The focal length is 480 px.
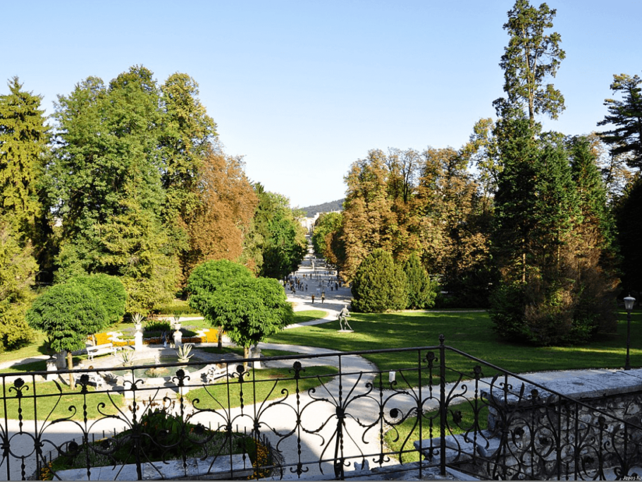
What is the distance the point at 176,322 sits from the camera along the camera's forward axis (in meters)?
21.0

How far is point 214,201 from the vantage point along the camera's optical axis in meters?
32.9

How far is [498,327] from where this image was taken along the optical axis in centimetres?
2225

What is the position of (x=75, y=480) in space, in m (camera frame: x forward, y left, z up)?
(5.09, 2.64, -2.57)

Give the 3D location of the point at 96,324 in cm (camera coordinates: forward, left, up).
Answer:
(1699, 802, -298)

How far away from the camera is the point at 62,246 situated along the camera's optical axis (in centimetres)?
2853

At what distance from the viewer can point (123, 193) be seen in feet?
93.7

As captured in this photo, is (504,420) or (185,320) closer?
(504,420)

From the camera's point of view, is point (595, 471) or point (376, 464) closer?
point (595, 471)

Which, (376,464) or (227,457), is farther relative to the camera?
(376,464)

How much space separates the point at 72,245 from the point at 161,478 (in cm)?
2640

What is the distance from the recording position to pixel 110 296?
73.2 feet

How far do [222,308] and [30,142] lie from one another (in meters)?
21.6

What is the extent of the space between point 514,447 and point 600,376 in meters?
1.61

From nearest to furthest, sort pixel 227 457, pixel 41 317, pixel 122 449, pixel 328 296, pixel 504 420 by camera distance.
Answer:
pixel 504 420
pixel 227 457
pixel 122 449
pixel 41 317
pixel 328 296

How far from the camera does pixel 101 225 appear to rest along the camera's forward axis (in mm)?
27112

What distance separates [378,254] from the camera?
33547 millimetres

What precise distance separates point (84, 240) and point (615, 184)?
39.9 metres

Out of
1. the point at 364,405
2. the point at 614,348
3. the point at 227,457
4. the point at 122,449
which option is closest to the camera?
the point at 227,457

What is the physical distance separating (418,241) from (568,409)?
31973 millimetres

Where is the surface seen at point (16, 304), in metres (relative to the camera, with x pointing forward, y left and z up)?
(22.34, 14.35, -2.99)

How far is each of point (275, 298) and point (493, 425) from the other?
11749mm

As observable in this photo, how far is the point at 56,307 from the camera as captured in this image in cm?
1609
